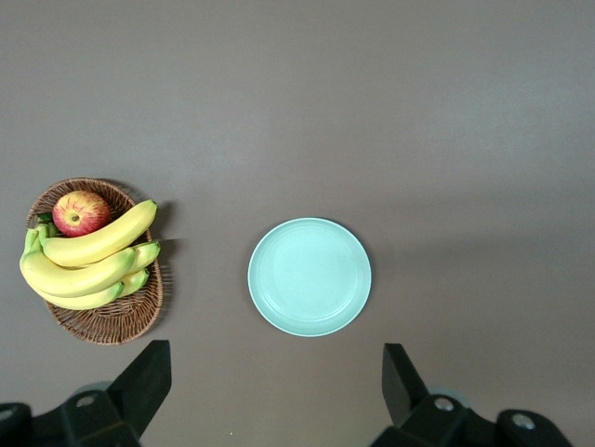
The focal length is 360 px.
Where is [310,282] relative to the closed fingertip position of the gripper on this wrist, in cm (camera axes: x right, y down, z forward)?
(2.8, 3.0, 43.9)

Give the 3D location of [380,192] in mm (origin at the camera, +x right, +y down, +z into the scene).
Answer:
(129, -57, 581)

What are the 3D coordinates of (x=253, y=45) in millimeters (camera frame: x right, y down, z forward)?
(-72, -280, 551)

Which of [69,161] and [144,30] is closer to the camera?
[144,30]

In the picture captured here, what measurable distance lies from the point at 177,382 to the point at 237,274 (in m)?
0.233

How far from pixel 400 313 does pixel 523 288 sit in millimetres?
209

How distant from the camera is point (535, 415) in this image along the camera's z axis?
0.315 ft

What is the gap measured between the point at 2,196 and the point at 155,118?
298mm

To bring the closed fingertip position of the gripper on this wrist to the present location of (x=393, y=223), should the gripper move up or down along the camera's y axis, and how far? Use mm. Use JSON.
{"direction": "up", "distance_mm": 70}

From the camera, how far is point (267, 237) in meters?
0.574

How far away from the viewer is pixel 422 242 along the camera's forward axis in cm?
59.1

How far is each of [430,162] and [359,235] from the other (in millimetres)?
161

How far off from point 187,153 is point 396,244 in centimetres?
37.1

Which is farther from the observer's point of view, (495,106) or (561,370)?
(561,370)

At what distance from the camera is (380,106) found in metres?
0.560

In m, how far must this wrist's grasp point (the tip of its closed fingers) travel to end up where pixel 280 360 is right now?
0.498

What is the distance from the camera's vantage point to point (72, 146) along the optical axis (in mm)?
584

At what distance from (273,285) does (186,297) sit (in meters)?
0.154

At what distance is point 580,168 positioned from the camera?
56.5cm

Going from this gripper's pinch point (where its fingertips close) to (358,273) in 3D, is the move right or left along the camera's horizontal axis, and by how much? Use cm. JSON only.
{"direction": "right", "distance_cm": 10.5}

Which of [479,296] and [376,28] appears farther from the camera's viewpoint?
[479,296]

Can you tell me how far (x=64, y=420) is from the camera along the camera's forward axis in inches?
3.85

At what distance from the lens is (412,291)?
23.77 inches

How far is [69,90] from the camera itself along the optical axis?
1.869ft

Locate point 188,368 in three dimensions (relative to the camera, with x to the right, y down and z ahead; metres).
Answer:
(-0.200, 0.251, 0.640)
